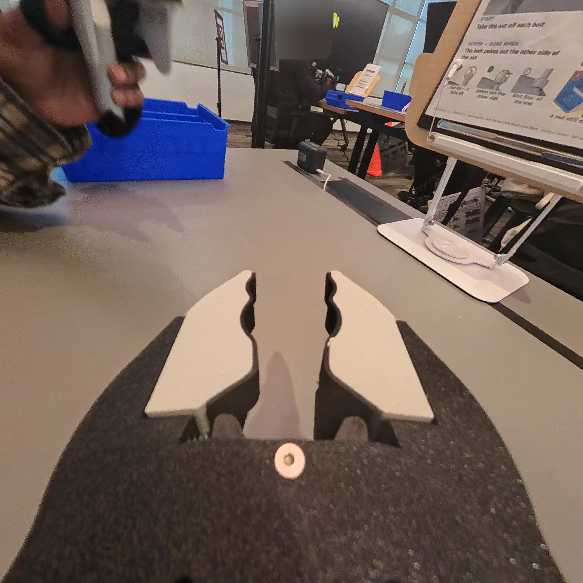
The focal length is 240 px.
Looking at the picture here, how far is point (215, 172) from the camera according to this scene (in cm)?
51.3

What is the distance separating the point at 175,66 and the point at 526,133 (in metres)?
5.286

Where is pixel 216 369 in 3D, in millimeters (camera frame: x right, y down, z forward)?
(-22, 23, 72)

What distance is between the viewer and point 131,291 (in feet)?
0.854

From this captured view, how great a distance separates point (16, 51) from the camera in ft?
0.649

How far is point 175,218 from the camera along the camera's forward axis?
0.383 metres

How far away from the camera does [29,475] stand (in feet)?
0.472

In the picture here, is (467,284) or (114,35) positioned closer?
(114,35)

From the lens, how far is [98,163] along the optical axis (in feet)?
1.344

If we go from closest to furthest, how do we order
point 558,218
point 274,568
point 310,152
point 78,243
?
point 274,568, point 78,243, point 310,152, point 558,218

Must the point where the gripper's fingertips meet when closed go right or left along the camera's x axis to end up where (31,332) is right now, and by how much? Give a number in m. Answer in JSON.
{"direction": "left", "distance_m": 0.222}

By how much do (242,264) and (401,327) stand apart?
0.260 metres

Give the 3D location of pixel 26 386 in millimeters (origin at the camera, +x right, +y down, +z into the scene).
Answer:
(-193, 69, 178)

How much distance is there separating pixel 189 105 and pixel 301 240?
5249 millimetres

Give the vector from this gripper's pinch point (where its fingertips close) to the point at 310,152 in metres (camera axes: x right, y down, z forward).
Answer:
(0.048, -0.351, 0.489)

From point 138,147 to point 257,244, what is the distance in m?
0.280

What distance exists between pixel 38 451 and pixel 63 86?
306mm

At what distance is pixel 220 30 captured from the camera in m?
2.096

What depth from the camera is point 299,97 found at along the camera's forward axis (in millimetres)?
2179

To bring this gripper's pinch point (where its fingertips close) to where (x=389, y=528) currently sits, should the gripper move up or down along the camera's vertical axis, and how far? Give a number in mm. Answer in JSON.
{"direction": "down", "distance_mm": 49}

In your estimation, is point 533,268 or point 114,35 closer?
point 114,35

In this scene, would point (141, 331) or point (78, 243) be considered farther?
point (78, 243)

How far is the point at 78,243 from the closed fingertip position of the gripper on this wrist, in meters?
0.310

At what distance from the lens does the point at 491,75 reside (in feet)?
1.015

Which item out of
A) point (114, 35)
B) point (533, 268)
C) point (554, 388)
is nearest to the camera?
point (114, 35)

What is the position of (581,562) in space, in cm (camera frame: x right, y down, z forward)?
(18.2, 17.0, 15.3)

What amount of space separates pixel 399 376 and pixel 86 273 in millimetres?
327
